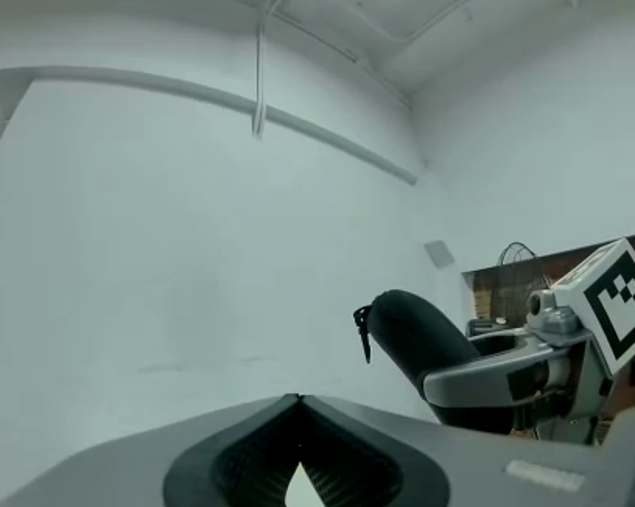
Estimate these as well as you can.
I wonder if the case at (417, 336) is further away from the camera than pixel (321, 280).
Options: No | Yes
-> No
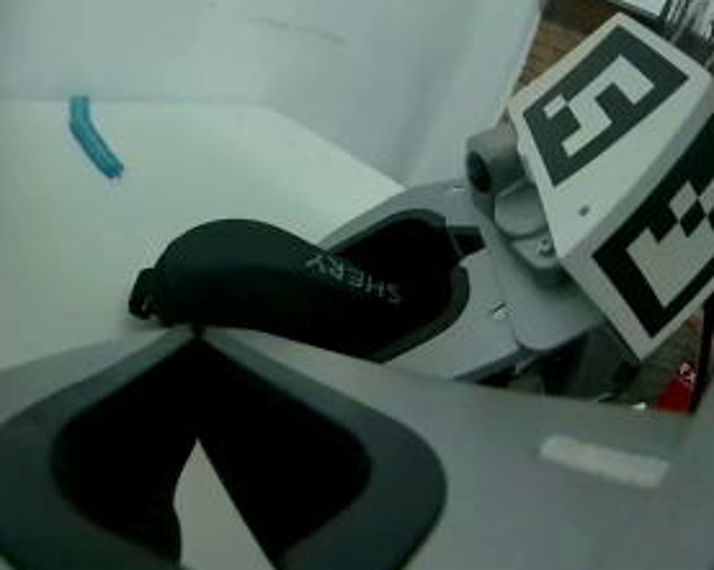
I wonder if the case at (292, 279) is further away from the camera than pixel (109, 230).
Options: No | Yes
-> No
